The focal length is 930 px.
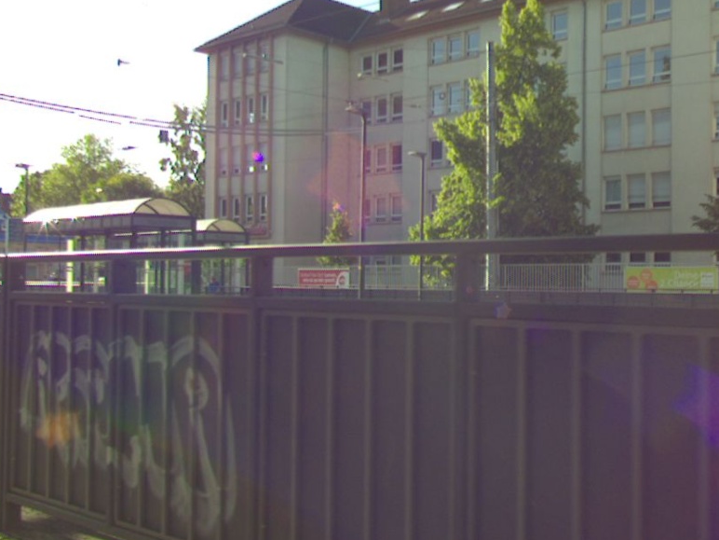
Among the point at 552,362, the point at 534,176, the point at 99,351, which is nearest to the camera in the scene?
the point at 552,362

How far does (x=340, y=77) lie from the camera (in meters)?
63.9

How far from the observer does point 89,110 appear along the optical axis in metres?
27.6

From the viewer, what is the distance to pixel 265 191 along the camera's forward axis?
61.3 metres

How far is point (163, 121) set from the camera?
2940 cm

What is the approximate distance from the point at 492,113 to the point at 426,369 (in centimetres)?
2910

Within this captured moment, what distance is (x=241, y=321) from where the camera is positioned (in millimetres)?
27713

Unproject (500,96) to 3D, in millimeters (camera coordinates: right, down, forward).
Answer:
(6717, -7974, 43516)

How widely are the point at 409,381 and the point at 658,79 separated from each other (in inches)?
1792

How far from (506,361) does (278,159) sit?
4880cm

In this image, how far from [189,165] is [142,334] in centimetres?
5427

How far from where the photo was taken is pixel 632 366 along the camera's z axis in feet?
38.4

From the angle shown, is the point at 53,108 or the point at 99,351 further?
the point at 53,108

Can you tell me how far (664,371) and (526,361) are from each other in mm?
2080

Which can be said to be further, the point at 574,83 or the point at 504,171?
the point at 574,83

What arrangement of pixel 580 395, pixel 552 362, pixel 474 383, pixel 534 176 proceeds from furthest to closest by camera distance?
pixel 534 176 > pixel 552 362 > pixel 474 383 > pixel 580 395

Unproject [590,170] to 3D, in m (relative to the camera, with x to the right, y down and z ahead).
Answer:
(12.83, -5.34, 50.43)

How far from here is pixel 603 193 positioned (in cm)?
5015

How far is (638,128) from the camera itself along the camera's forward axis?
48.7 meters

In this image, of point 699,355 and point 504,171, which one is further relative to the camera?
point 504,171

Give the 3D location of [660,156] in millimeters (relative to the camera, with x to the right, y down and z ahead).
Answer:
(15798, -5754, 47534)

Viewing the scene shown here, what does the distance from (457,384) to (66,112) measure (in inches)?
777

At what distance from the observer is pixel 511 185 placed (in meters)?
43.6
